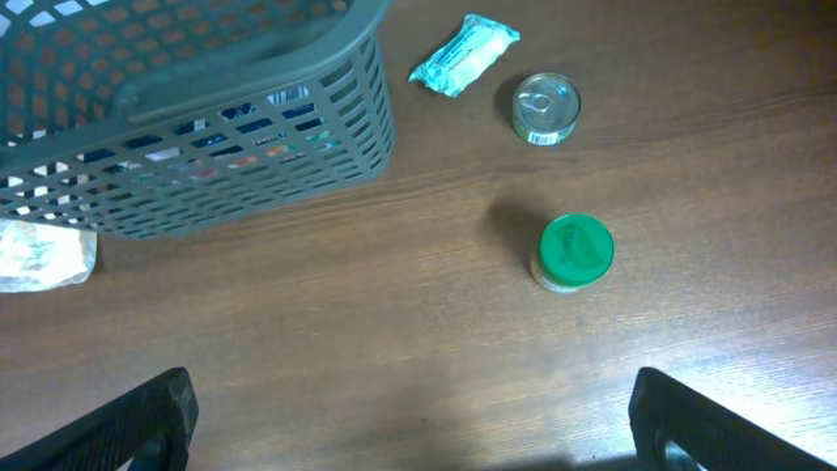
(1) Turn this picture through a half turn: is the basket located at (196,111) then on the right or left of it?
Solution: right
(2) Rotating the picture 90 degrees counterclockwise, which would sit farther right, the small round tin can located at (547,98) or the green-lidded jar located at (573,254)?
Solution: the green-lidded jar
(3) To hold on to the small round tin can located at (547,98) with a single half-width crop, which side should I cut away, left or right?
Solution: left
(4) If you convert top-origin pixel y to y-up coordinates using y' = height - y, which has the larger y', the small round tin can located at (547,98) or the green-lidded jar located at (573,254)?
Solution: the small round tin can
